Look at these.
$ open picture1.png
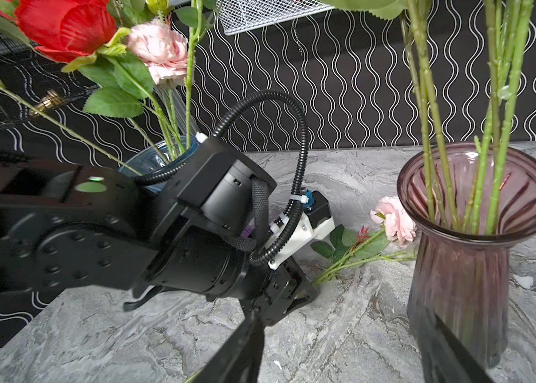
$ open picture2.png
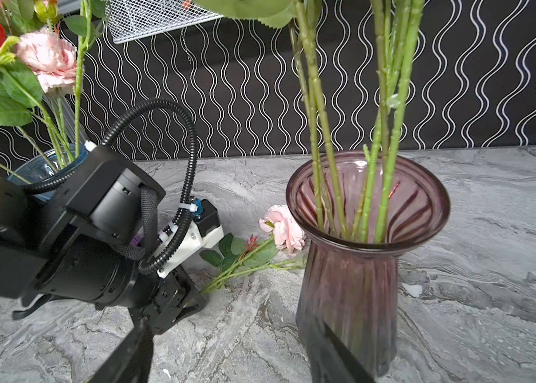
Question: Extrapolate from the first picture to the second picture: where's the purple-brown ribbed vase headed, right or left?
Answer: Left

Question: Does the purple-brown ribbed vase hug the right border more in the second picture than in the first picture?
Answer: No

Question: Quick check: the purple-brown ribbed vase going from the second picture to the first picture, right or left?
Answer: Right

